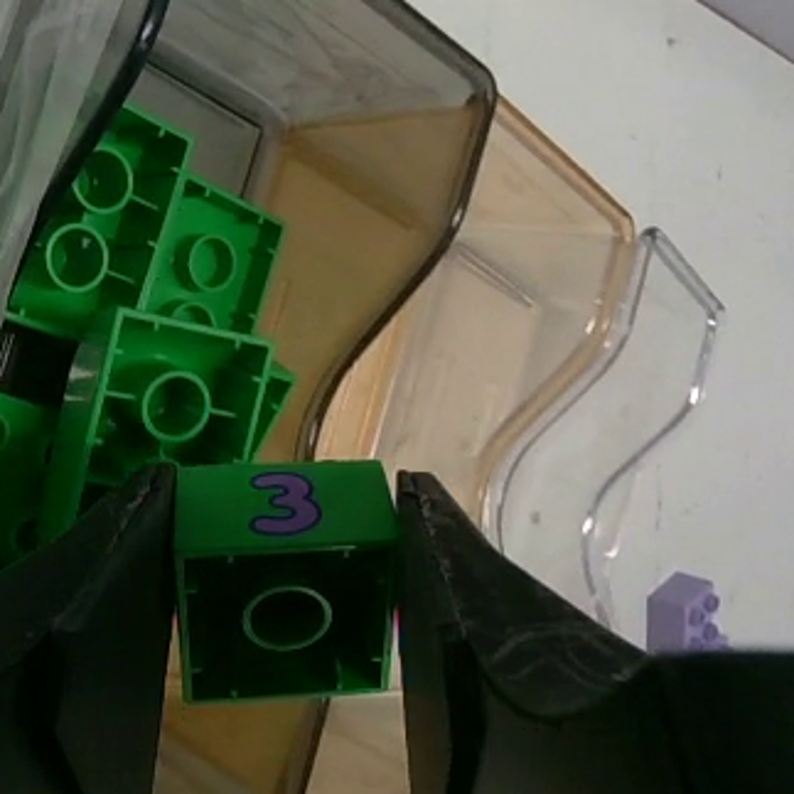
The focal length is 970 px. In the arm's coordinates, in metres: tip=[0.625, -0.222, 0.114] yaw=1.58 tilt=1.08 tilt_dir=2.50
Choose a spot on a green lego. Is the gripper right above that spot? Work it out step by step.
Green lego: at (283, 546)
Spot straight below the gripper: (288, 491)
Gap right in the picture ≈ -0.015 m
Gap up in the picture ≈ -0.003 m
Picture right, in the arm's axes = (cos(yaw), sin(yaw)) = (cos(1.58), sin(1.58)) = (-0.009, 1.000)
Picture up, in the arm's axes = (-sin(yaw), cos(yaw)) = (-1.000, -0.009)
Move = gap right × picture right + gap up × picture up = -0.015 × (-0.009, 1.000) + (-0.003) × (-1.000, -0.009) = (0.003, -0.015) m
Goal = tip + move = (0.625, -0.222) + (0.003, -0.015) = (0.628, -0.237) m
Distance to move = √(0.003² + (-0.015)²) = 0.015 m
Lined up (within 0.02 m)? 0.015 < 0.02, so yes
